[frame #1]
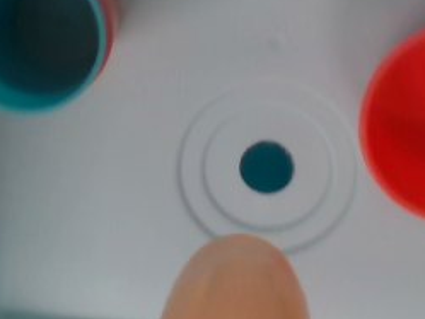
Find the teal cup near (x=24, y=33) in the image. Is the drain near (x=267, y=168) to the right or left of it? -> right
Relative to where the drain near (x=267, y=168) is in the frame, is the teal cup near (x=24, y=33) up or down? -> up
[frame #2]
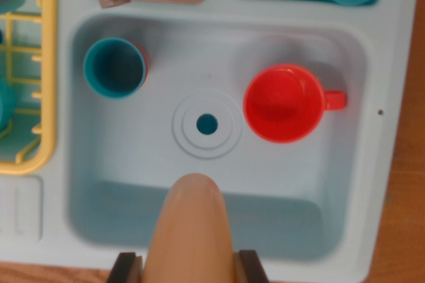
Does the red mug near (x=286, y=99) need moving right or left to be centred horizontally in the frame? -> left
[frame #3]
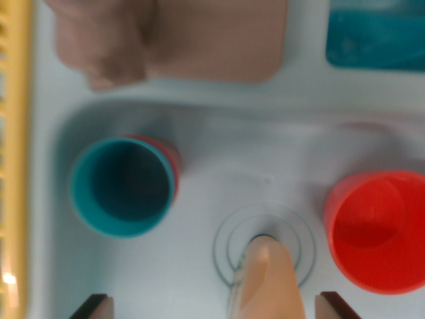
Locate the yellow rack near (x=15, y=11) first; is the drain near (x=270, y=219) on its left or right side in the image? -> right
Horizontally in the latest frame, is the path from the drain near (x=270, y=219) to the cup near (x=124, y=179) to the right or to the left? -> left
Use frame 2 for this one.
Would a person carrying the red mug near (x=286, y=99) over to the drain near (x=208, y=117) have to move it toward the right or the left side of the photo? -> left
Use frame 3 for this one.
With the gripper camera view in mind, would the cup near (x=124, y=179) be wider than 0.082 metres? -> no
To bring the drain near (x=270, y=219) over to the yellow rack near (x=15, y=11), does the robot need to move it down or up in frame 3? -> up
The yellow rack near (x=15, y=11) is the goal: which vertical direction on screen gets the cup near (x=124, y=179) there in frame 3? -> up
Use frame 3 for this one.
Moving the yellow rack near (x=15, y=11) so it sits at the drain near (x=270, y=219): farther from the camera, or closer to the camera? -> farther
